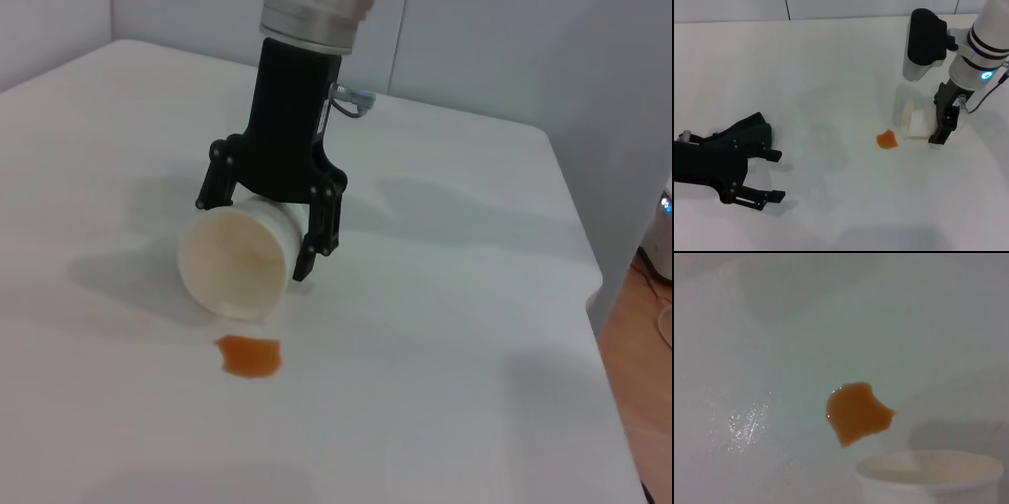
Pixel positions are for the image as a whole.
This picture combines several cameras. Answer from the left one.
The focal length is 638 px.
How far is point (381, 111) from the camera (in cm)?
81.7
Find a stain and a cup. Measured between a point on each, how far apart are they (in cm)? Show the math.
Stain: at (250, 356), depth ≈ 37.4 cm
Cup: at (236, 261), depth ≈ 39.8 cm
Offset across the image ≈ 5.7 cm
Depth offset = 39.8 − 37.4 = 2.4 cm
Straight-line distance = √(offset across the image² + depth offset²) = √(5.7² + 2.4²) = 6.2 cm
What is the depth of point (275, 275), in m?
0.388
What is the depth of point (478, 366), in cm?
40.4
